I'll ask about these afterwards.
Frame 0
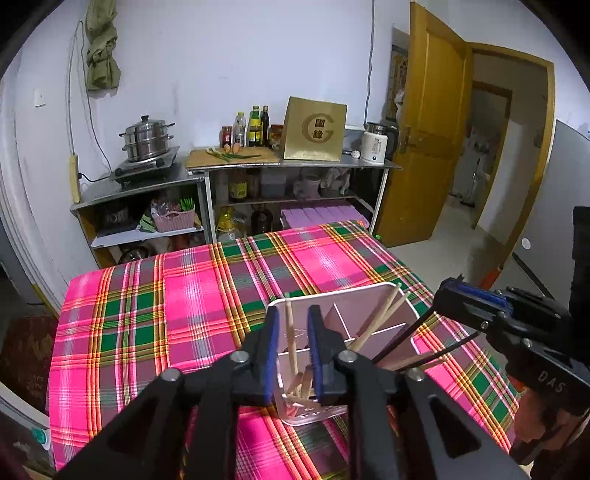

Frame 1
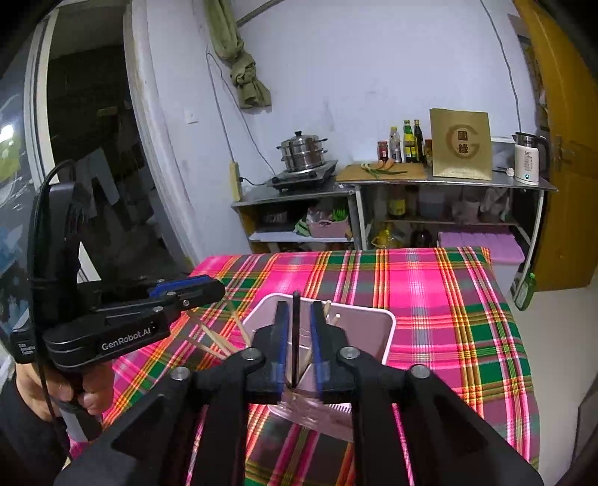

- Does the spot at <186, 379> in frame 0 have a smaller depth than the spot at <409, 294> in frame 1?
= yes
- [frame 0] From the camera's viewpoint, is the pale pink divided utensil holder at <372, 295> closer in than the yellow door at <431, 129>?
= yes
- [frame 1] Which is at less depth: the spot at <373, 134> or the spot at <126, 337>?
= spot at <126, 337>
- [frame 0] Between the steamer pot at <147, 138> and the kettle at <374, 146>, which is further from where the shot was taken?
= kettle
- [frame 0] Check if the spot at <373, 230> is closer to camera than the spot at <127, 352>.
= no
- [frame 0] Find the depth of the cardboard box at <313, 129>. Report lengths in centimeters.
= 94.5
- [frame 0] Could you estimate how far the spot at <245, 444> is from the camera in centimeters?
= 19.5
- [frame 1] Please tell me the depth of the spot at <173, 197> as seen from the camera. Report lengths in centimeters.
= 105.8
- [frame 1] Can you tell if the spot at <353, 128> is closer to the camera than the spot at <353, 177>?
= no
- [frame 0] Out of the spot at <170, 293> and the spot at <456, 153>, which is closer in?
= spot at <170, 293>
